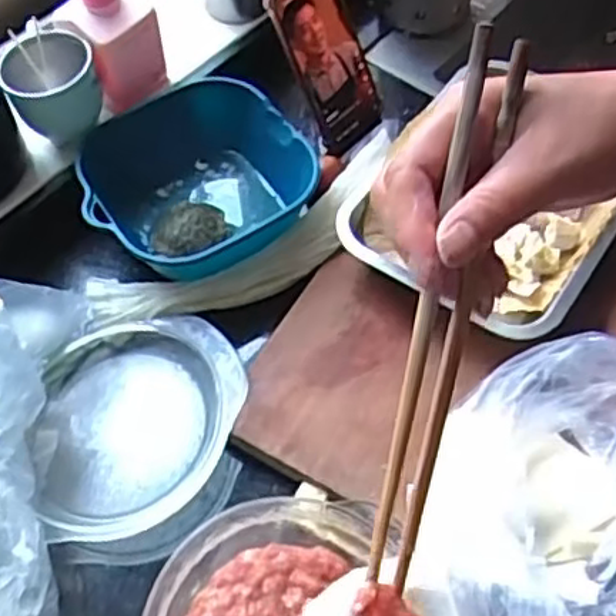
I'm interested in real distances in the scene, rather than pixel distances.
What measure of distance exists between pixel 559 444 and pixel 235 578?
228 millimetres

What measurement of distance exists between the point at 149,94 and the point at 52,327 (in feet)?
0.77

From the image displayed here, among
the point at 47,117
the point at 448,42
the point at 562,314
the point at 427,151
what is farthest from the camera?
the point at 448,42

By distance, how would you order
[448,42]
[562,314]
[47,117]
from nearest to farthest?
[562,314], [47,117], [448,42]

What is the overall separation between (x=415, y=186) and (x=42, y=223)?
18.11 inches

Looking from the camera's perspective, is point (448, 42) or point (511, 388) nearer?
point (511, 388)

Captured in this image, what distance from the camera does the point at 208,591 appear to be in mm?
538

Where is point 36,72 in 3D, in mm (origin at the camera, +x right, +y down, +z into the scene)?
(-231, -200, 682)

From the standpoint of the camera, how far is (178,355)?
63.6 cm

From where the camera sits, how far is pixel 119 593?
56.6cm

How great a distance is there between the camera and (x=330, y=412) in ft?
1.96

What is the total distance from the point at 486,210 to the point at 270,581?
330mm

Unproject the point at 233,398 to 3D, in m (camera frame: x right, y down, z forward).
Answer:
(-0.054, 0.064, 0.597)

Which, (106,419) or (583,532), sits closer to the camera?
(583,532)

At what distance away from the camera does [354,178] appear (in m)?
0.68

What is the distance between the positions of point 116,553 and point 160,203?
30.0 cm

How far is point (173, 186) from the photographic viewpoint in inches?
29.18

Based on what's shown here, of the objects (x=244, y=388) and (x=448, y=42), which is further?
(x=448, y=42)

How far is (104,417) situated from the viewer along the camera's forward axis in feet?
2.08

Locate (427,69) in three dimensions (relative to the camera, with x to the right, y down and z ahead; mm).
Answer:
(123, -247, 839)

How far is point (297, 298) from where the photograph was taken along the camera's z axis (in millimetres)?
672

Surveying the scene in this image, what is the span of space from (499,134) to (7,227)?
1.581 ft

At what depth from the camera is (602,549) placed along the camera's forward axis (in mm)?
522
